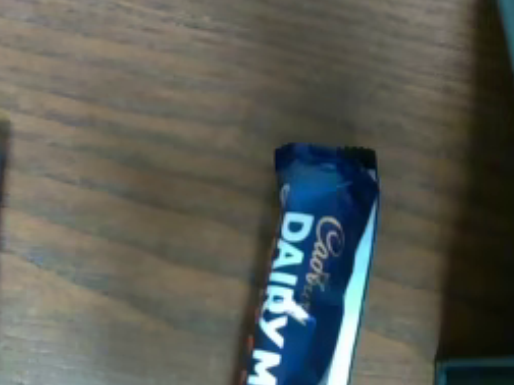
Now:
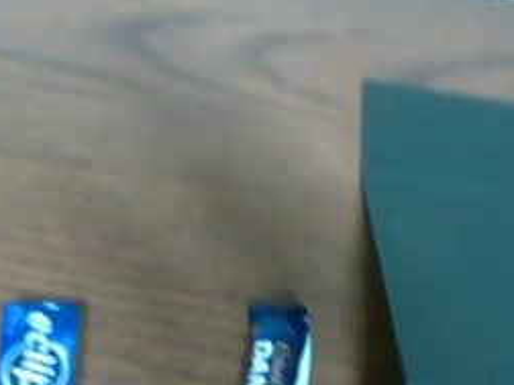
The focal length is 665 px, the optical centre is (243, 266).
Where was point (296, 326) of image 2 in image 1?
[355, 189]
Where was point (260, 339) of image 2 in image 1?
[292, 209]
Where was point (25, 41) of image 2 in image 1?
out of view
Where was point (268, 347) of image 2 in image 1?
[305, 224]
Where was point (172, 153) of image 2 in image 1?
out of view
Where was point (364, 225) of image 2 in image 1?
[482, 3]
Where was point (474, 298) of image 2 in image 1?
out of view
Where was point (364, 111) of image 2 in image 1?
out of view
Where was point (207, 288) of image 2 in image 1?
[208, 107]
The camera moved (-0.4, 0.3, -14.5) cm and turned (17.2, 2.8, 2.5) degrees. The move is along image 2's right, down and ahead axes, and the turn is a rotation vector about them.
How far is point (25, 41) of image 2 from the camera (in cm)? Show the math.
In image 1: out of view, so can't triangulate
Estimated depth ≈ 43.4 cm
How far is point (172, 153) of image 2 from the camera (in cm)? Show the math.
In image 1: out of view, so can't triangulate
Estimated depth ≈ 41.0 cm
